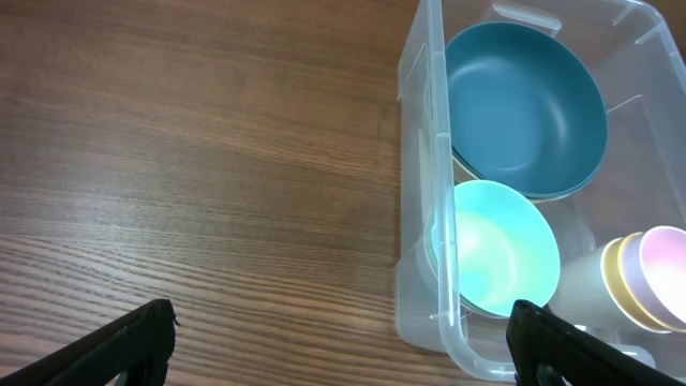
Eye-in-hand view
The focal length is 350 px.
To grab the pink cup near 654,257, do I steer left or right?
right
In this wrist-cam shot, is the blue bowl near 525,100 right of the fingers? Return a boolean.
true
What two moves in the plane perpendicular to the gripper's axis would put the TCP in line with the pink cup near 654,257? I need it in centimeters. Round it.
right 23 cm, down 8 cm
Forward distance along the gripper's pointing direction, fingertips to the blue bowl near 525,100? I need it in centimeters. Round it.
35 cm
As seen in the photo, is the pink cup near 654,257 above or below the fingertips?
above
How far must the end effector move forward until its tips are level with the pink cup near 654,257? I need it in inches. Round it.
5 in
